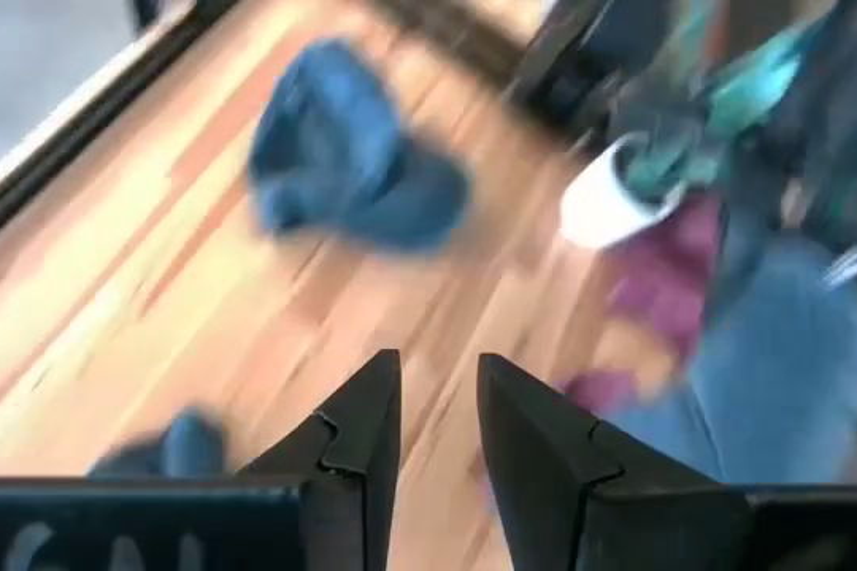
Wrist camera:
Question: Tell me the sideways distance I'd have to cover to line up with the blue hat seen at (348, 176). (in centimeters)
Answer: It's 6.4 centimetres to the left.

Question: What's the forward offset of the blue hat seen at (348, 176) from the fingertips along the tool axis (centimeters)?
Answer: About 39.8 centimetres, forward only.

